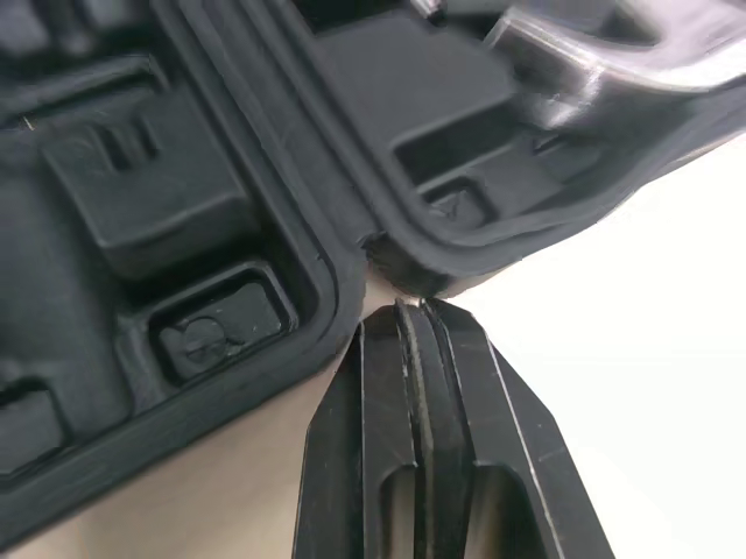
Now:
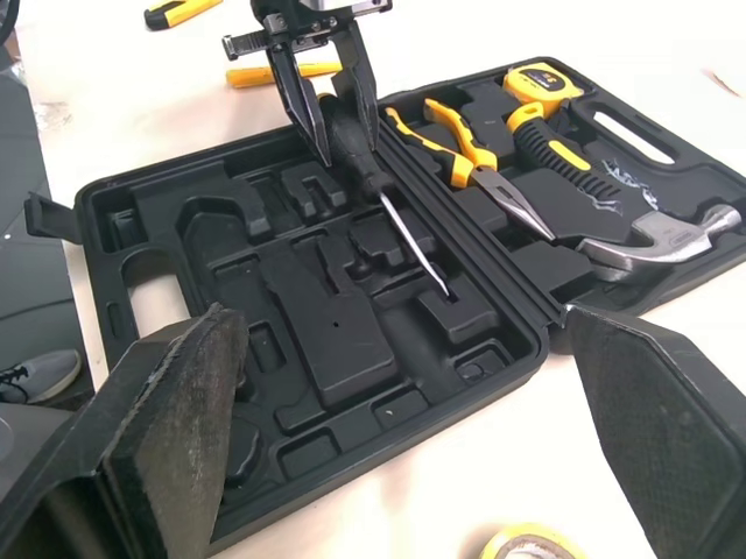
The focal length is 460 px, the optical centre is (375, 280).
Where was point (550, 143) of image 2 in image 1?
out of view
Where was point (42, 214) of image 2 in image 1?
out of view
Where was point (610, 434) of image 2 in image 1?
on the gripper
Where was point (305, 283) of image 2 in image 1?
out of view
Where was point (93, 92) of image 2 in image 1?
out of view
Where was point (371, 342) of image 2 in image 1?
out of view
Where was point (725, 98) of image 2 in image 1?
out of view
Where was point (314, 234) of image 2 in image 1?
out of view
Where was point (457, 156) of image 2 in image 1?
out of view
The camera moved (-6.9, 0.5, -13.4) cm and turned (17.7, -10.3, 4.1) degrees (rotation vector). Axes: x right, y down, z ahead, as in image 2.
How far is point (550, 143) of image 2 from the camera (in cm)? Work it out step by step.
Match in image 1: out of view, so can't triangulate
Estimated depth ≈ 32.4 cm
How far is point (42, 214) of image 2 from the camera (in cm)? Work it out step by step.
Match in image 1: out of view, so can't triangulate
Estimated depth ≈ 24.6 cm
